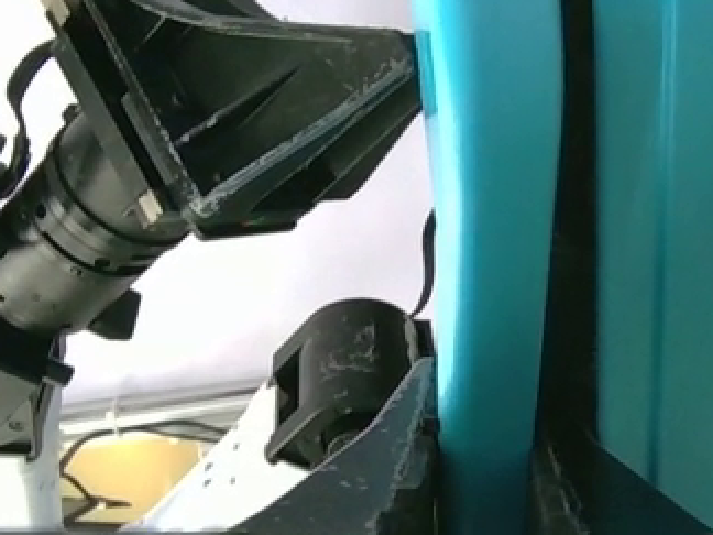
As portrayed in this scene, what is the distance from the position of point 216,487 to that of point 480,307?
0.398 m

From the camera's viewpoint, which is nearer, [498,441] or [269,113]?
[498,441]

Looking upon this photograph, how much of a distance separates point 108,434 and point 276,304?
0.679ft

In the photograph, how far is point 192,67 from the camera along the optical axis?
290 mm

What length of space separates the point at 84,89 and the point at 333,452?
193mm

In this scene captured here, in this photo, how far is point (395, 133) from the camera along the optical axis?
0.982ft

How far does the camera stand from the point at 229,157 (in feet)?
0.934

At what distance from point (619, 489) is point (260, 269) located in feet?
2.279

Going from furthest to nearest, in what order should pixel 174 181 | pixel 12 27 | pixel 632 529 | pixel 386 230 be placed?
pixel 386 230, pixel 12 27, pixel 174 181, pixel 632 529

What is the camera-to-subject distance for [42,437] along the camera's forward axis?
0.413 meters

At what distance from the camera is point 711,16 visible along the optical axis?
0.270 feet

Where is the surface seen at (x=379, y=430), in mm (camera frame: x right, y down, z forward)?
(3, 21, 113)

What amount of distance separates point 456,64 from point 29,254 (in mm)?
293

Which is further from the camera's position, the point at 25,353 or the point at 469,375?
the point at 25,353

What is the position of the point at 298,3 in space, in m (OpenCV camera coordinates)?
(-0.041, -0.191, 0.638)

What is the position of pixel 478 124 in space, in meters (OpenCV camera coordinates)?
(0.012, -0.014, 0.084)

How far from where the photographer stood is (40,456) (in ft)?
1.377

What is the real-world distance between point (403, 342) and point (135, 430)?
1.605 ft

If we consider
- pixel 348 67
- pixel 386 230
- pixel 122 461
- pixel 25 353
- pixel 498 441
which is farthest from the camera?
pixel 122 461

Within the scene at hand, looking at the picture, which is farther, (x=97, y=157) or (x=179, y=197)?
(x=97, y=157)

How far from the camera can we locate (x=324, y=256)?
2.518ft

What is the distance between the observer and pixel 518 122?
0.274 feet

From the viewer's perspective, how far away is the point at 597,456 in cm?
9.8
